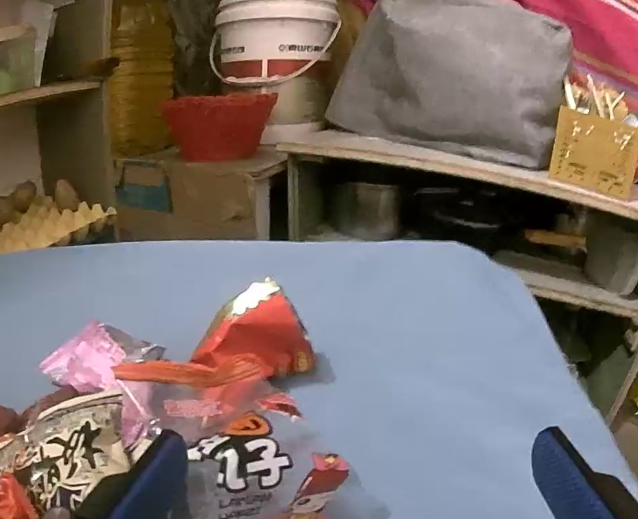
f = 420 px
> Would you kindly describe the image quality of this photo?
The photo is a little soft and grainy, but the main objects are still easy to make out.
> What is the distance between the camera and the oil jug at (140, 60)?
The depth is 81.6 cm.
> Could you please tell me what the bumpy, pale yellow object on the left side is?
An egg tray
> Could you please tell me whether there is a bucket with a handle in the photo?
Yes, there is.
> Estimate depth: the surface at (104, 236).
About 77.1 cm.
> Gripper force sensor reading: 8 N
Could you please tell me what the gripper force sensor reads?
8 N
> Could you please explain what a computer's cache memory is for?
Cache memory keeps frequently used data close to the processor so that it can be accessed more quickly.
